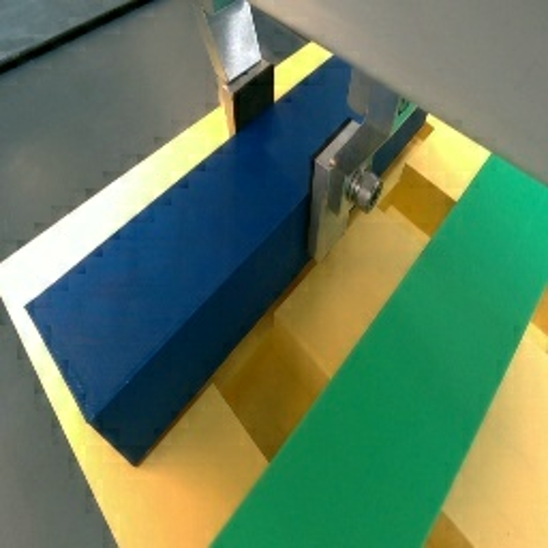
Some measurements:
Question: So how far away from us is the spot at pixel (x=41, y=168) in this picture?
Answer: 25.1 cm

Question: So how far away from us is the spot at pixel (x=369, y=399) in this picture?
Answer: 9.7 cm

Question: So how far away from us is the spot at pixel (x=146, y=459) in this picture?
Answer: 11.3 cm

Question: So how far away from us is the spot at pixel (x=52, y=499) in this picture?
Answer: 15.5 cm

